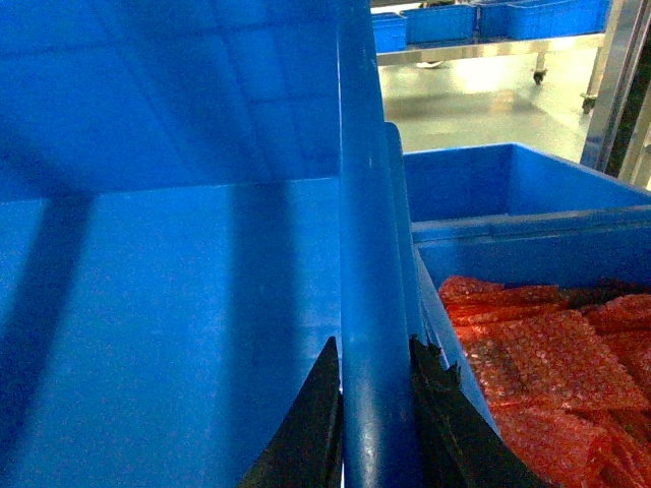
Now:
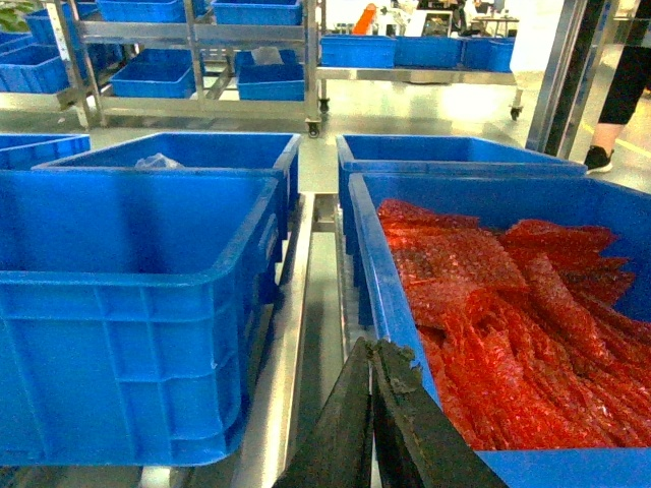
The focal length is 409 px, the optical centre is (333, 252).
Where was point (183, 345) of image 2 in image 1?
out of view
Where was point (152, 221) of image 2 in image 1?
hidden
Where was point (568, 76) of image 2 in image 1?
[635, 79]
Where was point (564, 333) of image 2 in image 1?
out of view
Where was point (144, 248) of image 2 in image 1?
hidden
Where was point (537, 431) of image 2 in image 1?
out of view
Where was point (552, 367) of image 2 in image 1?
out of view
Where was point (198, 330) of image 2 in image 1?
out of view
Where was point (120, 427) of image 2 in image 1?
out of view
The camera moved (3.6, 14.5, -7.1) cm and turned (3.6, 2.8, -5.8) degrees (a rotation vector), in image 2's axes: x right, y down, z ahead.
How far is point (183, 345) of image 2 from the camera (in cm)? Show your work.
Match in image 1: out of view, so can't triangulate
Depth by eye ≈ 27.6 cm
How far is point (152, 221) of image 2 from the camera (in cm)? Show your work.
Match in image 1: hidden, so can't triangulate
Depth by eye ≈ 57.8 cm
